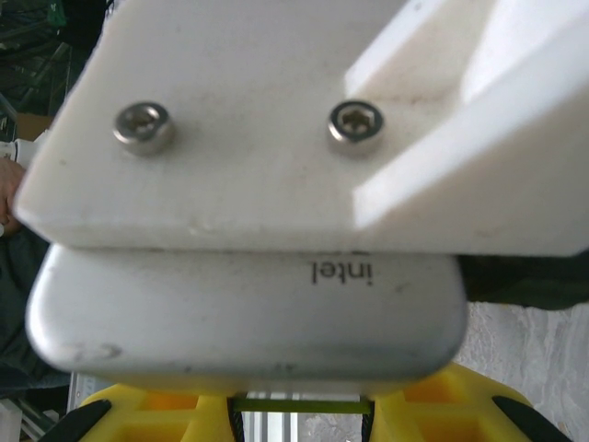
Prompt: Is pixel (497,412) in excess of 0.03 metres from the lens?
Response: Yep.

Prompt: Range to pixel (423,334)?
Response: 0.030 metres.

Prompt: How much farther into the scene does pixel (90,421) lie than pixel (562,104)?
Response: 0.029 metres.

